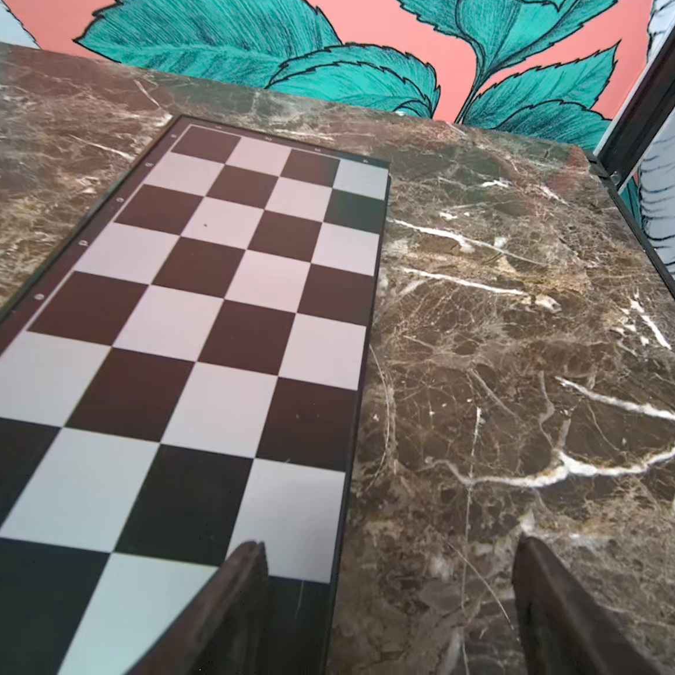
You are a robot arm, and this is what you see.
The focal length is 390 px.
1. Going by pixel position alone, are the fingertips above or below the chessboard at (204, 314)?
Below
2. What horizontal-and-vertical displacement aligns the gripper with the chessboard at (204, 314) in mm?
Left: 77 millimeters, up: 21 millimeters
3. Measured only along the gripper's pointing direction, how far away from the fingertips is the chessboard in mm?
89 millimeters
